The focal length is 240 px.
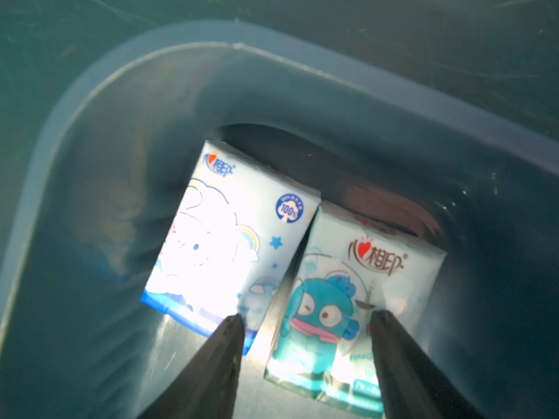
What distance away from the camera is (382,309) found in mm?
84

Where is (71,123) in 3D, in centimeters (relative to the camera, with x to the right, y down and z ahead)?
(-5.9, -2.3, 7.1)

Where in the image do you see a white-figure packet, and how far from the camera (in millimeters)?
[226,240], 90 millimeters

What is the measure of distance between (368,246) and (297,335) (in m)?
0.040

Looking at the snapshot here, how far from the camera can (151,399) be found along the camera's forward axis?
0.483 ft

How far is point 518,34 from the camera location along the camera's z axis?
0.093m

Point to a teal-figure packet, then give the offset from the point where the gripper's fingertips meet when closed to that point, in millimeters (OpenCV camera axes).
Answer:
[350,301], offset (16, -16, -12)

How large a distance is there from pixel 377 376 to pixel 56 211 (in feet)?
0.392

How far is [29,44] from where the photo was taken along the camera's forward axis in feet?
0.440

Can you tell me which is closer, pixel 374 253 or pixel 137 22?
pixel 374 253

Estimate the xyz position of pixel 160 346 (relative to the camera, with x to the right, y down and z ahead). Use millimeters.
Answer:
(-65, 71, 142)

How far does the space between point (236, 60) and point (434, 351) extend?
146 millimetres

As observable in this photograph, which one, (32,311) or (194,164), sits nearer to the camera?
(32,311)

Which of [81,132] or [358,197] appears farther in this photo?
[358,197]

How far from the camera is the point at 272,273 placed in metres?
0.090

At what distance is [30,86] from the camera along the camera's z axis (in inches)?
5.40

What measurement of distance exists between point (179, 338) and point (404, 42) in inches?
7.22

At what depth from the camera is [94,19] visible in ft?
0.414

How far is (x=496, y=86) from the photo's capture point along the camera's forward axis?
9.7cm
